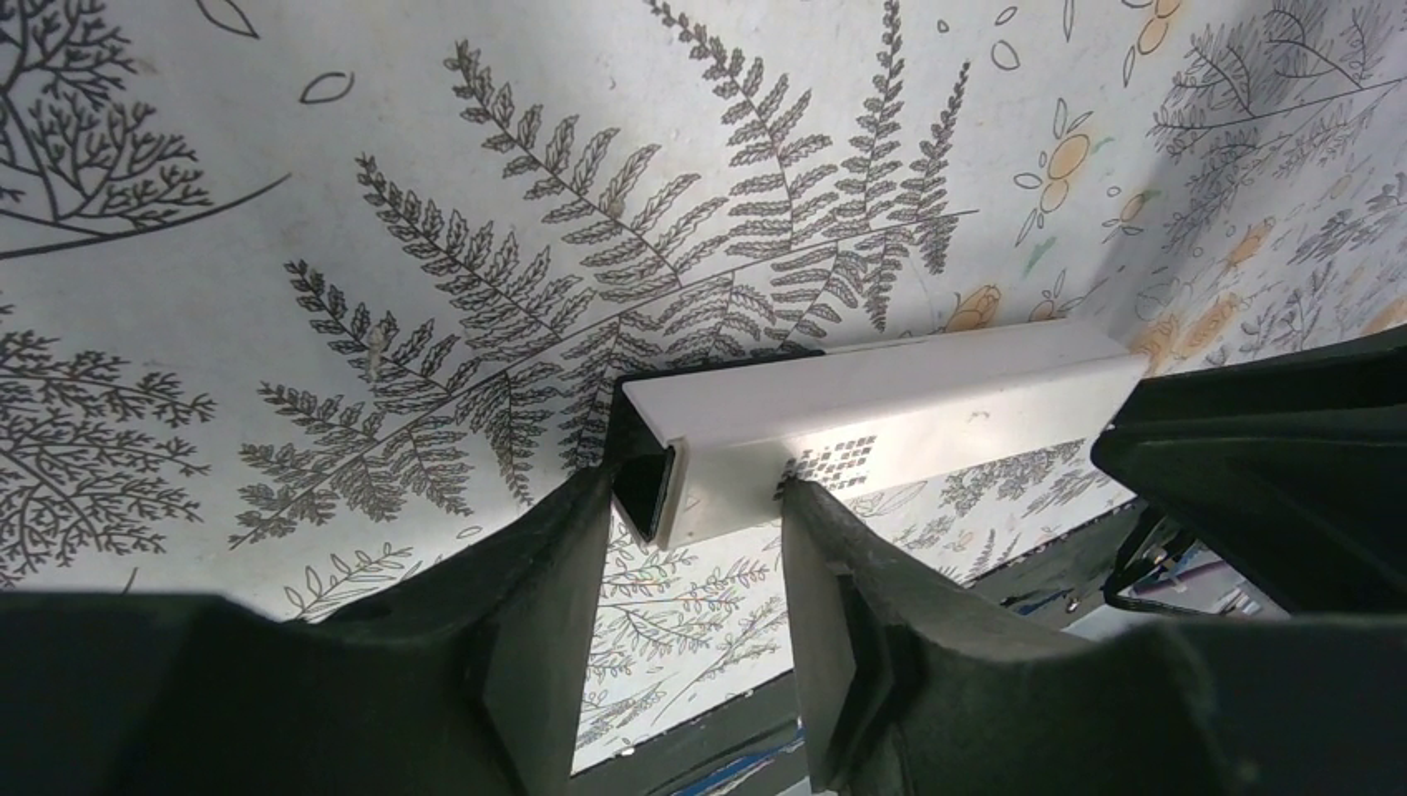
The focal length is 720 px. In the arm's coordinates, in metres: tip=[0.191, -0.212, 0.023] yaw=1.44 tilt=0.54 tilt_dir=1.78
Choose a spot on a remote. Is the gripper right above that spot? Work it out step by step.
Remote: pixel (896, 415)
Where the gripper would land: (696, 495)
Offset right in the picture ≈ 0.044 m
Offset up in the picture ≈ 0.011 m
Picture right, in the arm's axes = (cos(yaw), sin(yaw)) = (cos(1.44), sin(1.44)) = (0.130, 0.991)
Picture up, in the arm's axes = (-sin(yaw), cos(yaw)) = (-0.991, 0.130)
Move = offset right × picture right + offset up × picture up = 0.044 × (0.130, 0.991) + 0.011 × (-0.991, 0.130) = (-0.005, 0.045) m
Target = tip + move = (0.191, -0.212) + (-0.005, 0.045) = (0.186, -0.167) m
Length of the move = √((-0.005)² + 0.045²) = 0.045 m
Lined up (within 0.02 m)? 0.045 ≥ 0.02, so no
